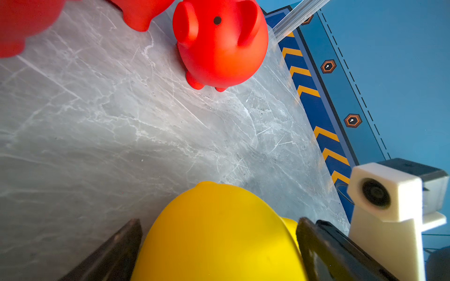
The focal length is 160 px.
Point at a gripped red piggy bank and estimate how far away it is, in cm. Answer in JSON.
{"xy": [221, 32], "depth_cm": 14.7}
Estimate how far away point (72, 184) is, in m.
0.105
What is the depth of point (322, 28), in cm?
56.6
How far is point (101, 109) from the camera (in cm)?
13.0
